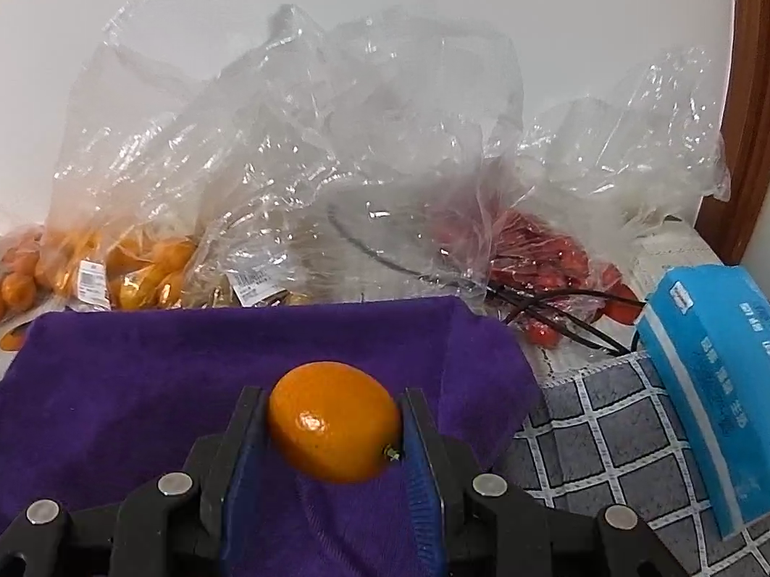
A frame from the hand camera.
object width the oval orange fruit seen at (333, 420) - 3.3cm.
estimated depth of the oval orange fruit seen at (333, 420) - 10.3cm.
